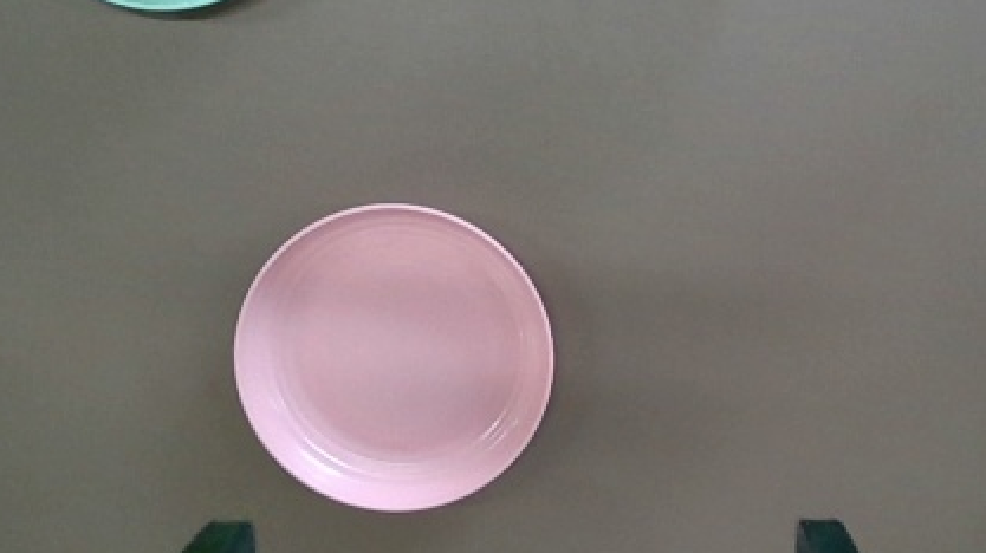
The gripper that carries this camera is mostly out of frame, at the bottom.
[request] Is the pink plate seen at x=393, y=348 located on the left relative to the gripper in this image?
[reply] Yes.
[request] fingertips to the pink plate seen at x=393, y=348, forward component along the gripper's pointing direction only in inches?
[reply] 16.8 in.
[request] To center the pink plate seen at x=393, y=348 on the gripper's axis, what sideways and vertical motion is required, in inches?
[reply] Left by 4.6 in / down by 3.0 in.
